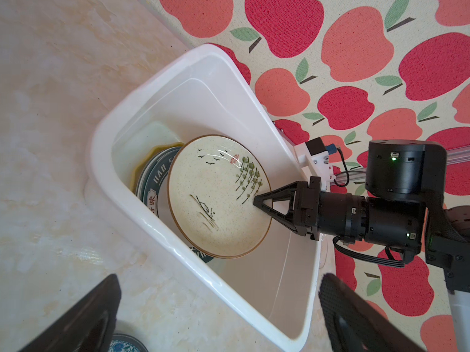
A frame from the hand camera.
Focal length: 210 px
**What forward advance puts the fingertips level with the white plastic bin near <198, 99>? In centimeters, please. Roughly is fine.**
About 27cm.

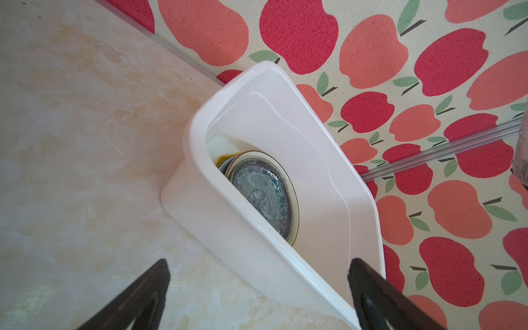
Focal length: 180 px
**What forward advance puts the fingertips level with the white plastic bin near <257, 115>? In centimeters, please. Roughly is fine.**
About 28cm.

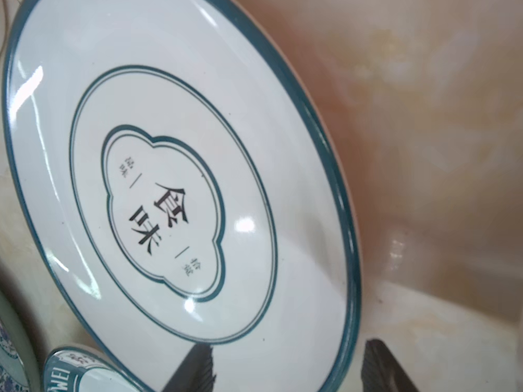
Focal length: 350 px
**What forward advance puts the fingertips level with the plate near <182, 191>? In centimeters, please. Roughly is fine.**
About 6cm.

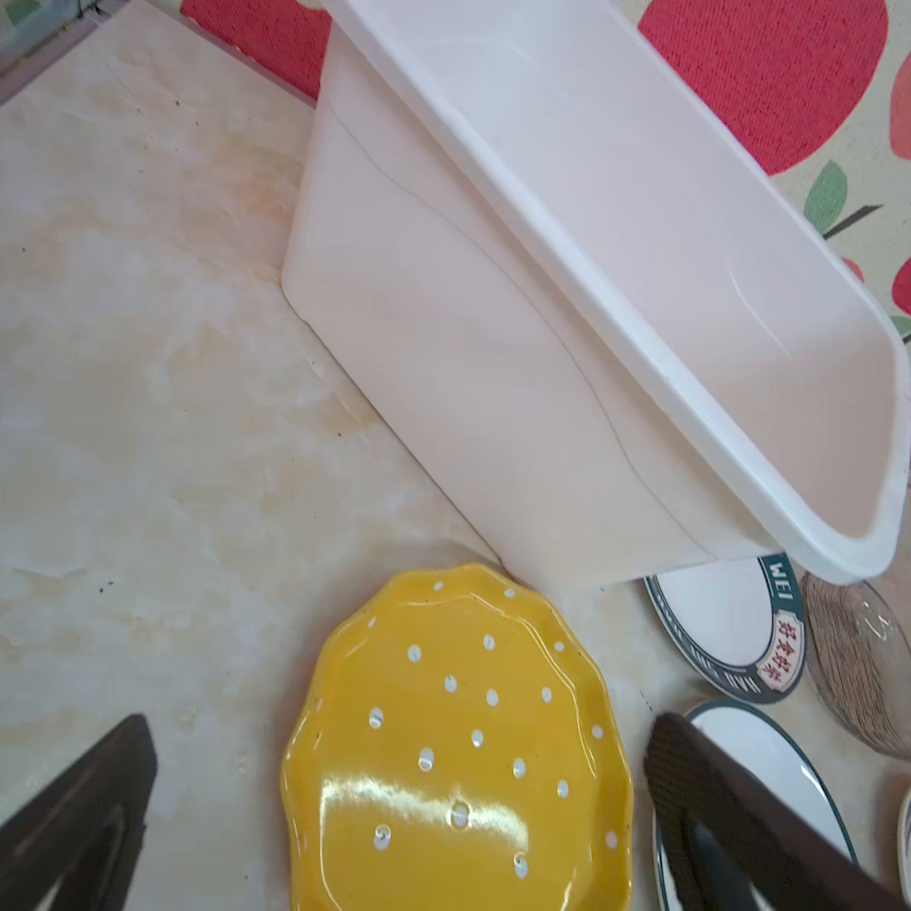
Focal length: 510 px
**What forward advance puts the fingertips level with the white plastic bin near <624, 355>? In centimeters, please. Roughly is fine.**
About 12cm.

